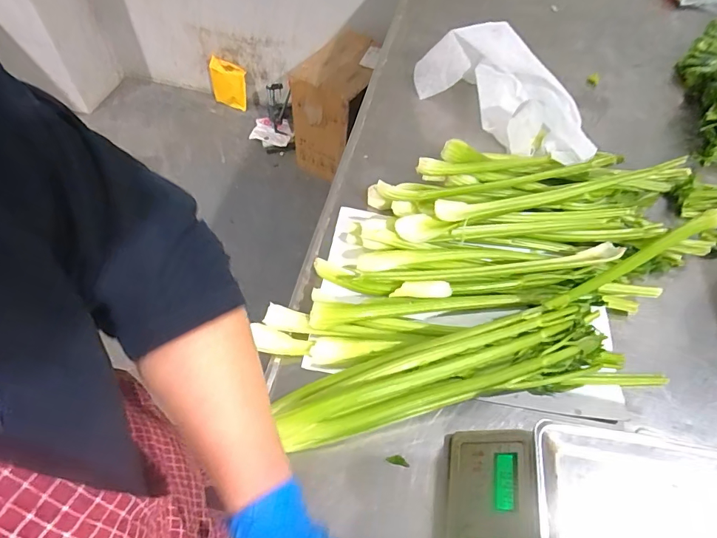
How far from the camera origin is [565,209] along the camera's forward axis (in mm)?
725

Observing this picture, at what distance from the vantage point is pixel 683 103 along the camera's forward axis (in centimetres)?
108.3

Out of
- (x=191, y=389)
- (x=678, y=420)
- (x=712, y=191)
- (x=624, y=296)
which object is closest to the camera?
(x=191, y=389)

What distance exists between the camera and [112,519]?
156 millimetres

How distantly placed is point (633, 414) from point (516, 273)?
0.24m

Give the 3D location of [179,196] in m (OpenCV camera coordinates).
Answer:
(-0.137, -0.055, 0.337)

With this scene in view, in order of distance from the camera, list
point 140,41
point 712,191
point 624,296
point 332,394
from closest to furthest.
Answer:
point 332,394 < point 624,296 < point 712,191 < point 140,41

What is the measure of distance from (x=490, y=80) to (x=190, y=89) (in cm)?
180.1

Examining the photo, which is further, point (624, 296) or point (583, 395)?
point (624, 296)

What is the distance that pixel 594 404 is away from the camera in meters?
0.58

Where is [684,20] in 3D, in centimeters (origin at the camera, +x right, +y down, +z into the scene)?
(95.6, -72.8, 129.4)

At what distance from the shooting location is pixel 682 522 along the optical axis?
0.43 metres

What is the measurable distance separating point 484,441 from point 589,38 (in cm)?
105.0

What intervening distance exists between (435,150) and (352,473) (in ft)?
1.89

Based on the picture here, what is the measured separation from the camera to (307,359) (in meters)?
0.60

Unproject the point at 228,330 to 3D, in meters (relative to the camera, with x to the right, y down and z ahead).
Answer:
(-0.096, 0.045, 0.325)

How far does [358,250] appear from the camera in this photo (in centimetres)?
70.9

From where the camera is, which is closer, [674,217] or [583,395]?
[583,395]

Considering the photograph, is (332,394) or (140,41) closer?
(332,394)

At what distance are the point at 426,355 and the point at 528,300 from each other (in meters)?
0.20

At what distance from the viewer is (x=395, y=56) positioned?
105.2 cm

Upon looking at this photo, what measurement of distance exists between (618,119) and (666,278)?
0.52 metres

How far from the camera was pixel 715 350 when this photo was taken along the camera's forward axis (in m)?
0.66
